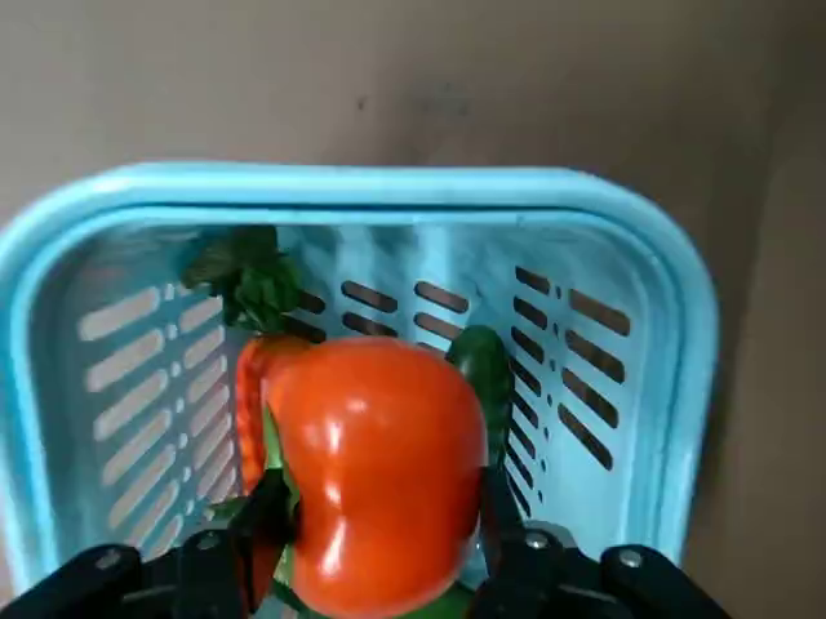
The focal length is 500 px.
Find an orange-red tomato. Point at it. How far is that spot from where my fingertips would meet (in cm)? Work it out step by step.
Where the fingertips would meet: pixel (387, 486), depth: about 15.6 cm
Orange-red tomato: pixel (380, 422), depth: about 13.5 cm
Ahead = object depth - fingertip depth = 13.5 - 15.6 = -2.1 cm
Right of the fingertips: about -0.1 cm
Down from the fingertips: about -2.5 cm
Distance = sqrt(ahead^2 + right^2 + down^2) = sqrt((-2.1)^2 + (-0.1)^2 + (-2.5)^2) = 3.3 cm
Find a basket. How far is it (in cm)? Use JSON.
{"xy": [595, 289], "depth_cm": 18.1}
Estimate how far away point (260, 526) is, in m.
0.12
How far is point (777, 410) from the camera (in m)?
0.33
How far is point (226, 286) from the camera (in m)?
0.25
